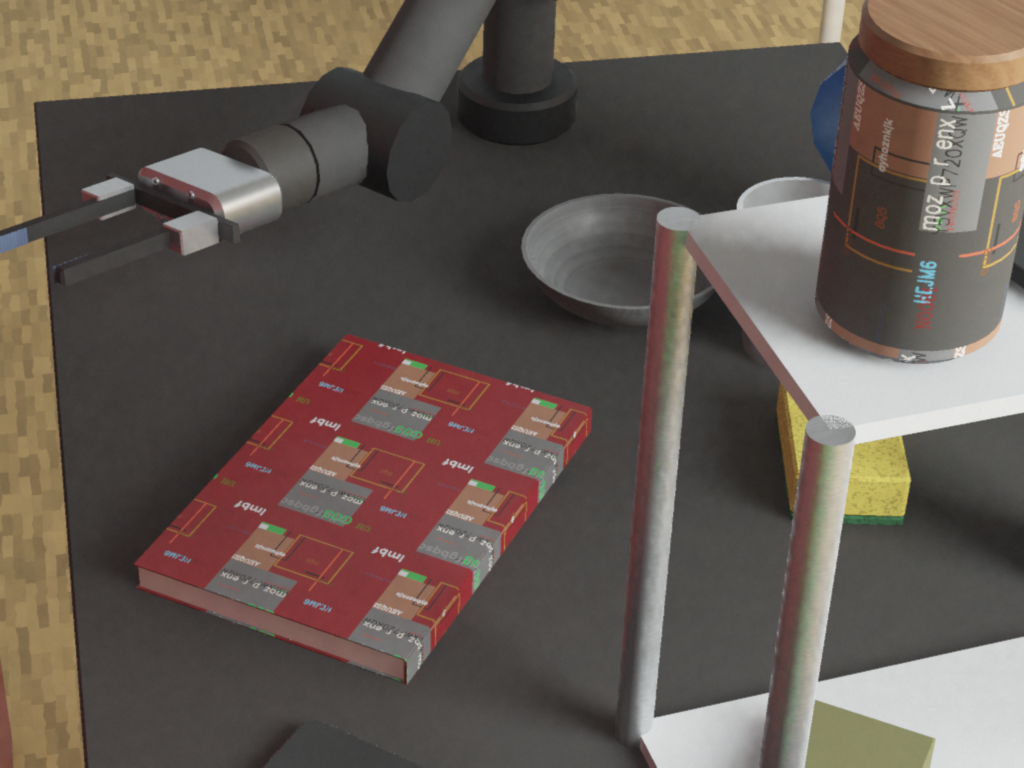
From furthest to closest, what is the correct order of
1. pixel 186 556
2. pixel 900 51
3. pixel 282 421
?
pixel 282 421, pixel 186 556, pixel 900 51

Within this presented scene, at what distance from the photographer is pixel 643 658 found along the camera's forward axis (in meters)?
1.109

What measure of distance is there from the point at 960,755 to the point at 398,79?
56.9 centimetres

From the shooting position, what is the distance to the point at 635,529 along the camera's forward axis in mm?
1065

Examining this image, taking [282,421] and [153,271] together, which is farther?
[153,271]

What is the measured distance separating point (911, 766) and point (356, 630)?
0.983 feet

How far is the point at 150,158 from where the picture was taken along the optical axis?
5.262 ft

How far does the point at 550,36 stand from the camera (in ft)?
5.290

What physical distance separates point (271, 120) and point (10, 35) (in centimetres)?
162.3

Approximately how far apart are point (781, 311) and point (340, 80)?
58.4 cm

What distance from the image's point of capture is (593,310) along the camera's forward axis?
4.627 feet

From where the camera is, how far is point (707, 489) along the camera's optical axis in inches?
51.93

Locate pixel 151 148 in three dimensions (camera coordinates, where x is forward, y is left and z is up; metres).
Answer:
(1.615, 0.262, 0.171)

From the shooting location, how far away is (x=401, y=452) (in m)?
1.309

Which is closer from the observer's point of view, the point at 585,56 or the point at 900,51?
the point at 900,51

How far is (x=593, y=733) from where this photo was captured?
1.155 meters

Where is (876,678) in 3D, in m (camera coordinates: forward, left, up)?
(1.181, -0.194, -0.157)
